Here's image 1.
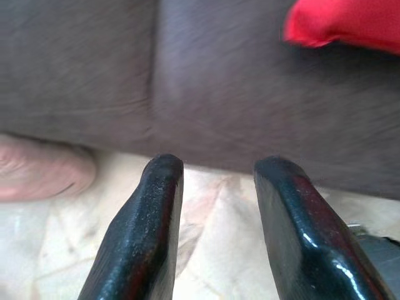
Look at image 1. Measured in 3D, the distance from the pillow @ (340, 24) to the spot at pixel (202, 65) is 11.2 centimeters.
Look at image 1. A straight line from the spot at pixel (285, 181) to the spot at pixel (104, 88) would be 22.8 centimeters long.
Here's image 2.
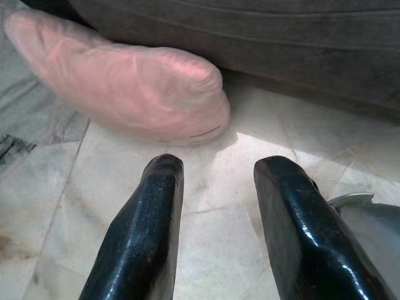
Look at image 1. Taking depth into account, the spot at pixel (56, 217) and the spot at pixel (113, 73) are 78.5 centimeters apart.
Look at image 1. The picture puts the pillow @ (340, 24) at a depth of 19.3 centimeters.
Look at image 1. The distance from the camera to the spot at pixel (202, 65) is 22.3 centimeters.
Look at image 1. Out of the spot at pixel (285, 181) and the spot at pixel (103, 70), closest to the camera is the spot at pixel (285, 181).
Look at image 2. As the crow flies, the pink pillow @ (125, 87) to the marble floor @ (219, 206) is 37.2 centimeters.
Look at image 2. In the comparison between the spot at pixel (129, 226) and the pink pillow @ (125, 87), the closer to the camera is the spot at pixel (129, 226).
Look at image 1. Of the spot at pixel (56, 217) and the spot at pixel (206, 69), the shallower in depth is the spot at pixel (206, 69).
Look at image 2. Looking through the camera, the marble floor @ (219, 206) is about 63.1 centimeters away.
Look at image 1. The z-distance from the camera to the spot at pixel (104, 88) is 25.3 centimeters.
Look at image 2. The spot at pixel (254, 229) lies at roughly 60.4 centimeters from the camera.
